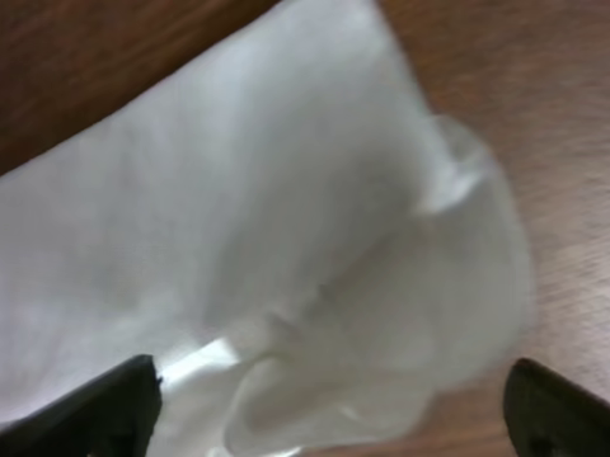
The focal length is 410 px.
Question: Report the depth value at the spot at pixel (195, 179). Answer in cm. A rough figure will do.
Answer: About 13 centimetres.

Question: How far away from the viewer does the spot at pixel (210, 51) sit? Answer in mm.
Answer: About 116 millimetres.

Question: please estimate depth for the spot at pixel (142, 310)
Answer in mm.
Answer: About 152 millimetres.

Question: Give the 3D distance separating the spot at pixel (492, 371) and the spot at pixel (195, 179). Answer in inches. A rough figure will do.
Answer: About 5 inches.

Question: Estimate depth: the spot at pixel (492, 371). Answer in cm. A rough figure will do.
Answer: About 13 centimetres.

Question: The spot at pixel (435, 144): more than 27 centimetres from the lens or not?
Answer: No.

